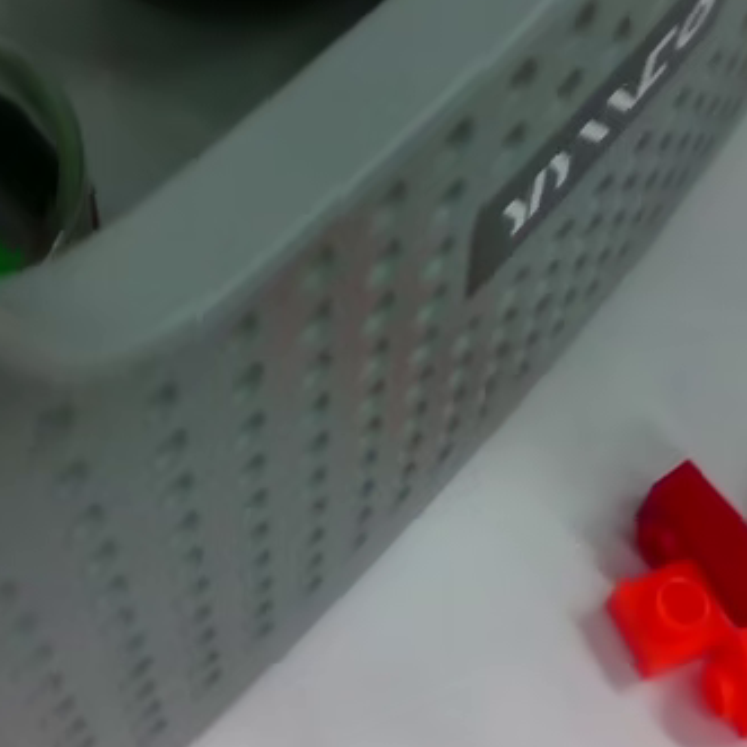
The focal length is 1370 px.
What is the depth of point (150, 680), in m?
0.176
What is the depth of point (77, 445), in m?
0.114
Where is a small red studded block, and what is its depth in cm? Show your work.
Location: (669, 619)
Edge pixels: (624, 638), (713, 593)
Span in the image = √((713 - 624)² + (638 - 593)²) = 100 px
Actual span ≈ 1.7 cm
Distance = focal length · actual span / span in the image = 1370 · 1.7 / 100 = 23.3 cm
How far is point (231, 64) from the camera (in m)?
0.301
